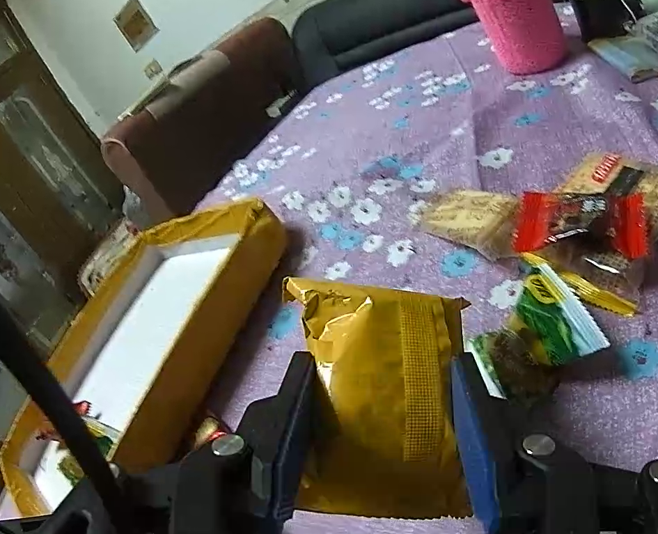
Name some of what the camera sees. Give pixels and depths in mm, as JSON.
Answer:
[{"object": "gold snack packet", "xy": [380, 395], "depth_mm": 105}, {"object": "yellow box", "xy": [193, 339], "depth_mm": 269}]

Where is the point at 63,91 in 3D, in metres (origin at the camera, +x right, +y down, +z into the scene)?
(-2.148, -1.332, 2.712)

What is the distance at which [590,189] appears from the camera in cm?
19.4

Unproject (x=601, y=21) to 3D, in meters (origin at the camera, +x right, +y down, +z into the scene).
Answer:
(0.267, -0.250, 0.316)

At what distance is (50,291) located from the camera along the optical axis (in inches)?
105.82

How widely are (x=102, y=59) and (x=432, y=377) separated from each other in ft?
10.41

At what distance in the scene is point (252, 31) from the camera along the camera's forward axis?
1.64 metres

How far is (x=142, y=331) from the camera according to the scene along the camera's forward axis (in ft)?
1.30

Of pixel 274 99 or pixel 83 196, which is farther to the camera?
pixel 83 196

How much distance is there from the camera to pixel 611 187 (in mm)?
184

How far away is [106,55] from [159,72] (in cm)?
53.3

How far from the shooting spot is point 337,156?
45.5cm

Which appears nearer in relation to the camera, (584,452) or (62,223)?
(584,452)

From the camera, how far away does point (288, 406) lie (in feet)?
0.30

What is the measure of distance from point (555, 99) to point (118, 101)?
10.277 feet

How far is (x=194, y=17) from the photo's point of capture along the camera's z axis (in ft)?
6.26

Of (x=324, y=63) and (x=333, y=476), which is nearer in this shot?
(x=333, y=476)

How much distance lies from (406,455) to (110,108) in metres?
3.40
